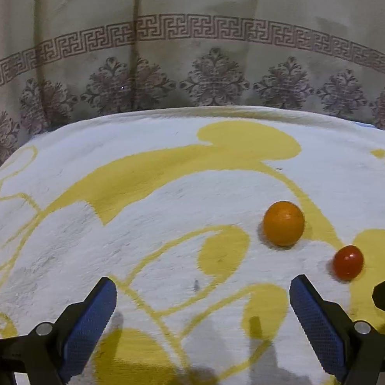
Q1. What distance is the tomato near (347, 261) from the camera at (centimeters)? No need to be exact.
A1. It's roughly 16 centimeters from the lens.

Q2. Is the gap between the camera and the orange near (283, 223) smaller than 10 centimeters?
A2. no

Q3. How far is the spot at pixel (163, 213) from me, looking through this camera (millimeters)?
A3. About 228 millimeters from the camera.

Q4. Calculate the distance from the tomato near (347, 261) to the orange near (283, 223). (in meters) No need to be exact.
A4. They're about 0.06 meters apart.

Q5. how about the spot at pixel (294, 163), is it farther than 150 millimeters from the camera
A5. yes

